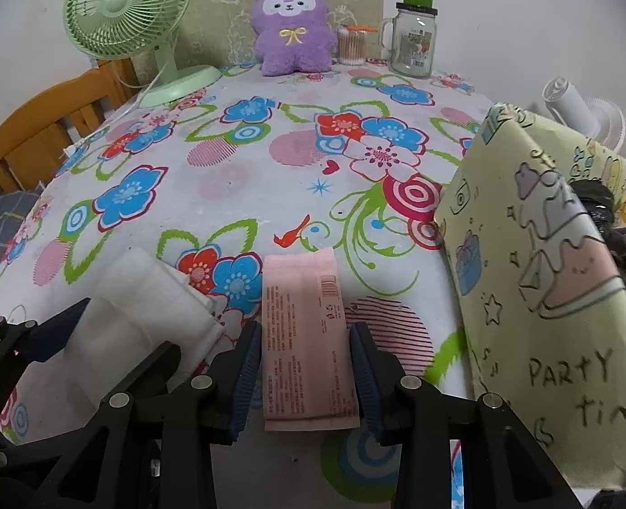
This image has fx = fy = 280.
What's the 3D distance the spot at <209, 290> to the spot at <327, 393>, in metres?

0.094 metres or so.

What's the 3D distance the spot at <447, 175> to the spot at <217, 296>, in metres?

0.207 metres or so.

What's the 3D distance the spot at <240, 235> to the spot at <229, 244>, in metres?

0.010 metres or so.

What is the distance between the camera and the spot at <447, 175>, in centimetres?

Somewhere near 21.8 centimetres.

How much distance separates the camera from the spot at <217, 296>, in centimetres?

Estimated at 15.6 centimetres.

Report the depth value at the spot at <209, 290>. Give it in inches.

Approximately 6.2 inches.

